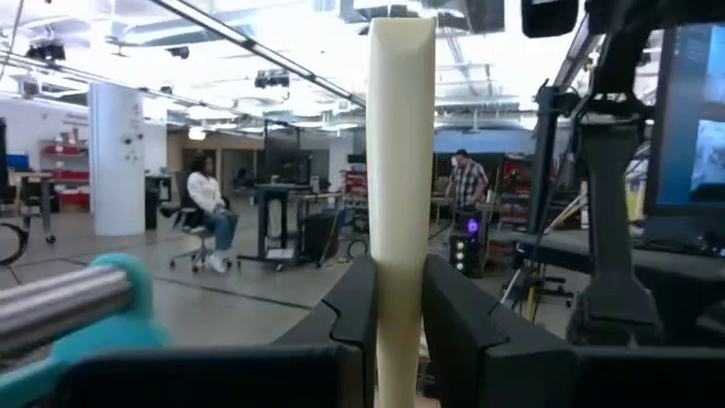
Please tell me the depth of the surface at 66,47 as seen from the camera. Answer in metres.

Around 4.78 m.

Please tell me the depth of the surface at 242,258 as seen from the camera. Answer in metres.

Around 4.17 m.

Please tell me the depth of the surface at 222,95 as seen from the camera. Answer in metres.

Around 5.21 m.

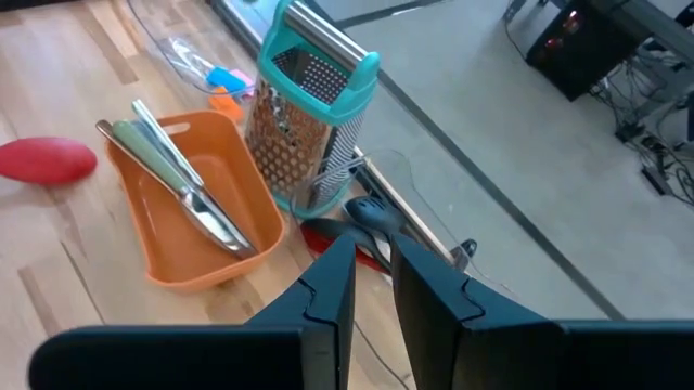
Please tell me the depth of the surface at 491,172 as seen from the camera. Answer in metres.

Around 1.85 m.

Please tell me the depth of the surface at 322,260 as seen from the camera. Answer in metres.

Around 0.09 m.

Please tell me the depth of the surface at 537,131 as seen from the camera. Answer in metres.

Around 2.12 m.

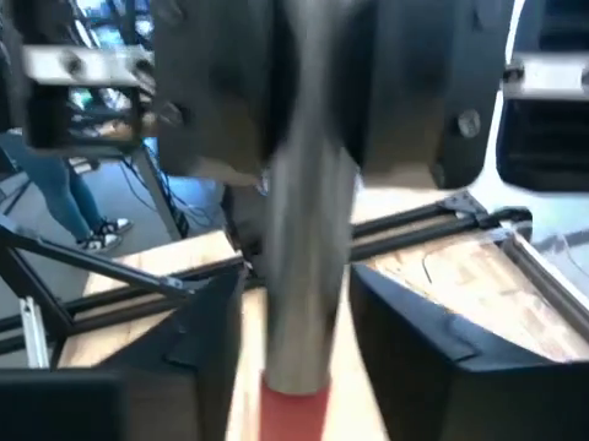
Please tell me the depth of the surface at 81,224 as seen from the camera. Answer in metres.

Around 2.10 m.

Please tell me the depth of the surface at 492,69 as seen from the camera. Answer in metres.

Around 0.09 m.

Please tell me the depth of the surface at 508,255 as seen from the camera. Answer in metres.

Around 0.62 m.

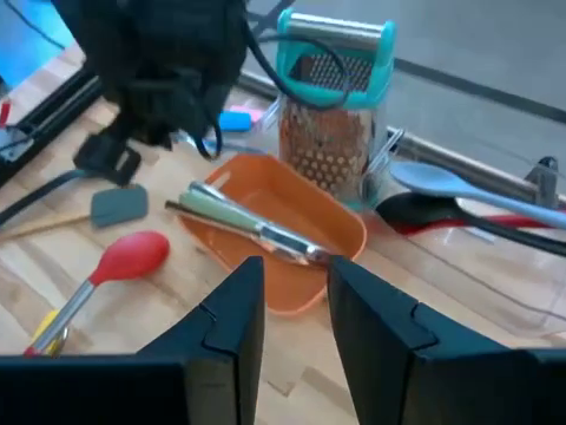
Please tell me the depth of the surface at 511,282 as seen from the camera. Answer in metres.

Around 0.46 m.

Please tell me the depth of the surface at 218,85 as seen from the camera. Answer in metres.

Around 0.31 m.

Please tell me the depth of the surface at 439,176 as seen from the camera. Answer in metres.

Around 0.46 m.

